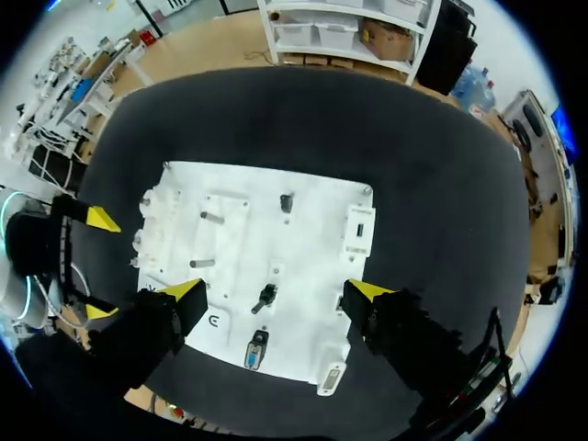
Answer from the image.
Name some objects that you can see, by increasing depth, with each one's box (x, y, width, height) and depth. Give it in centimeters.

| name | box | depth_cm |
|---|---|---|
| metal peg | [200, 211, 25, 13] | 17.7 |
| white rectangular socket | [342, 205, 34, 52] | 18.1 |
| white assembly board | [133, 162, 242, 222] | 20.9 |
| cardboard box | [330, 57, 24, 12] | 104.6 |
| cardboard box | [305, 54, 23, 12] | 112.0 |

